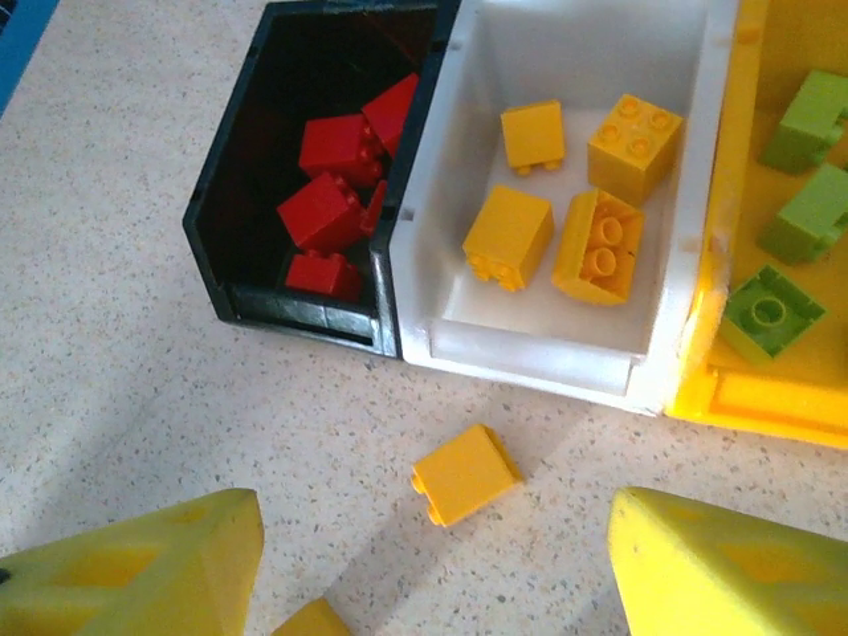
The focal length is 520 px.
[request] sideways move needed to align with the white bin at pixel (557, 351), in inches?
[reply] 2.2 right
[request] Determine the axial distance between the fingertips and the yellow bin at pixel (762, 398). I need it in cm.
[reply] 9.8
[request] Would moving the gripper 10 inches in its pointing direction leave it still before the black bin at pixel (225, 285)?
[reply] no
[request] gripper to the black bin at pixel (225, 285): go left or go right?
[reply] left
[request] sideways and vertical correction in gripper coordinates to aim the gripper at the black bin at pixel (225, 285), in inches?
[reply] 4.5 left, 1.4 down
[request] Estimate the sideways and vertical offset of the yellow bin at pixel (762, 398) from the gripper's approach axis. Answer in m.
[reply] 0.128 right, 0.042 down
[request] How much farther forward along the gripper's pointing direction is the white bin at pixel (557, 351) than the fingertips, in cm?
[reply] 12.9
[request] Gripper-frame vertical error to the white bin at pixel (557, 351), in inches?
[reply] 1.5 down
